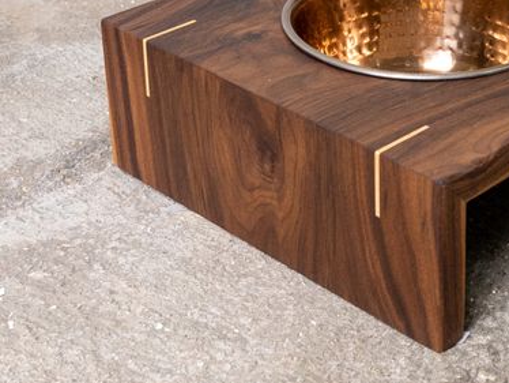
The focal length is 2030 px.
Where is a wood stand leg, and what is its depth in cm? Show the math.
Pixel: (423, 256)
Edge pixels: (410, 172), (438, 350)
Apparent size = sqrt((438 - 410)^2 + (350 - 172)^2) = 180 px
Physical size ≈ 9.1 cm
Depth = focal length * physical size / apparent size = 2030 * 9.1 / 180 = 102.6 cm
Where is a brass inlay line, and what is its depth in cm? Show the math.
Pixel: (380, 166)
Edge pixels: (376, 217), (421, 126)
Apparent size = sqrt((421 - 376)^2 + (217 - 126)^2) = 102 px
Physical size ≈ 5.1 cm
Depth = focal length * physical size / apparent size = 2030 * 5.1 / 102 = 101.5 cm
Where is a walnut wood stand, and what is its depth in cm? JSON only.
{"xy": [467, 134], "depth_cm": 103.9}
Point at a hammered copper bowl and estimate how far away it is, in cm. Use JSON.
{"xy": [423, 21], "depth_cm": 123.9}
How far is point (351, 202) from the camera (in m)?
1.041
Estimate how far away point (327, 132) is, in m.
1.037
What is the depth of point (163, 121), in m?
1.139
